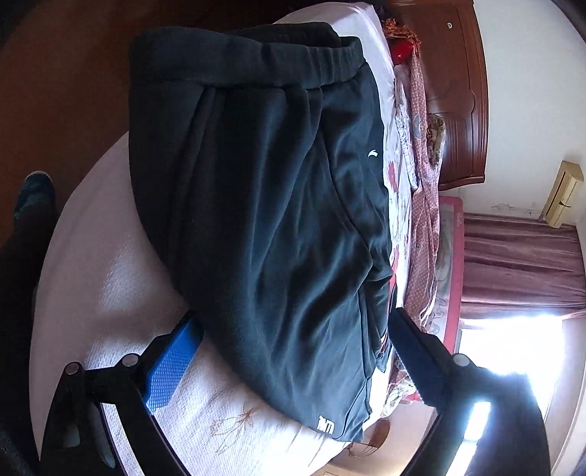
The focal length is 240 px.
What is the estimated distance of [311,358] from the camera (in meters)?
0.19

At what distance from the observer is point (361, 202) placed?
0.23m

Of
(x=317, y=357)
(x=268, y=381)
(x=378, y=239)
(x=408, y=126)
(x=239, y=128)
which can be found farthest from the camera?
(x=408, y=126)

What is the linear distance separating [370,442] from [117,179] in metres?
2.63

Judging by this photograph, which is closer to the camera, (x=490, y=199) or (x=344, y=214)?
(x=344, y=214)

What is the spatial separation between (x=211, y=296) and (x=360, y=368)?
0.40 m

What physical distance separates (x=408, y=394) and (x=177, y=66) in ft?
4.92

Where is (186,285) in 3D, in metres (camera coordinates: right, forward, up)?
(-0.044, 0.090, -0.019)

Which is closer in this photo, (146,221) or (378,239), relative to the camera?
(146,221)

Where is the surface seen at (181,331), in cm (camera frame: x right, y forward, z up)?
(-4.5, 8.3, -3.7)

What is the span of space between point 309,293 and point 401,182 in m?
0.70

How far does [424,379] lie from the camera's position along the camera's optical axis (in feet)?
0.20

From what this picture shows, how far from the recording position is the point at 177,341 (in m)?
0.08

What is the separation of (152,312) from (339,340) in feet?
0.74

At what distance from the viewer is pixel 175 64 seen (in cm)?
6.7

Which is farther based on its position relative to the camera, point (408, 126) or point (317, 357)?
point (408, 126)

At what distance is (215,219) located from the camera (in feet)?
0.30

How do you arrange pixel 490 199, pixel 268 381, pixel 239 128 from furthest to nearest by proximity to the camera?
pixel 490 199
pixel 268 381
pixel 239 128

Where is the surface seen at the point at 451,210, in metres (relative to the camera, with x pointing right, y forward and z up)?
(1.485, 1.876, 0.276)

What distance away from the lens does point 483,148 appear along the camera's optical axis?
148.8 cm

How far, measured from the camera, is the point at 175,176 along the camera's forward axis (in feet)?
0.26

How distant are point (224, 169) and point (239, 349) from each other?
0.09 metres

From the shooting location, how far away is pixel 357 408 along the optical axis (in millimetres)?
425
